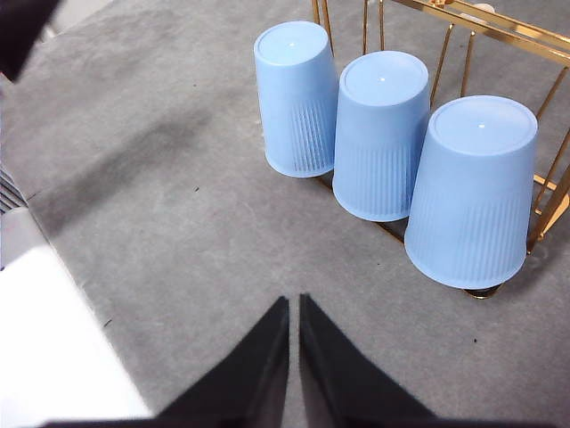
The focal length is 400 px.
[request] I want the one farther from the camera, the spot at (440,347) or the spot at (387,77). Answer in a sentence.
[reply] Comparing how far the spot at (440,347) and the spot at (387,77) are from the camera, the farther is the spot at (440,347).
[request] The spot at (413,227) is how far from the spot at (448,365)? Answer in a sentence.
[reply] Measured point to point, the spot at (448,365) and the spot at (413,227) are 108 mm apart.
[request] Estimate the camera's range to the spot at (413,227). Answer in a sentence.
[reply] From the lens, the spot at (413,227) is about 267 mm away.
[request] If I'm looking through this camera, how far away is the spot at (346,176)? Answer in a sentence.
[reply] Looking through the camera, the spot at (346,176) is about 294 mm away.
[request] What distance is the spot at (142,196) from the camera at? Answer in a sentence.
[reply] Looking through the camera, the spot at (142,196) is about 446 mm away.
